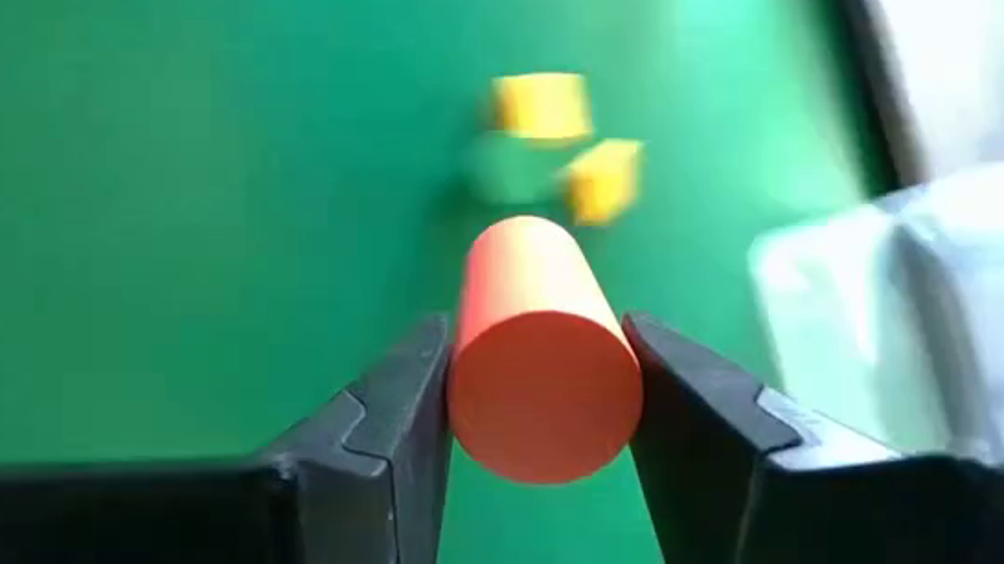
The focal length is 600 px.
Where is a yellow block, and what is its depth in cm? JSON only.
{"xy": [604, 169], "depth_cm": 30.4}
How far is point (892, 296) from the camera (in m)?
0.359
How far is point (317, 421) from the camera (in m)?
0.068
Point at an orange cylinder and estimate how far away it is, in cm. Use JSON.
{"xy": [545, 373], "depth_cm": 9.0}
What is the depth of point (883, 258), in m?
0.360
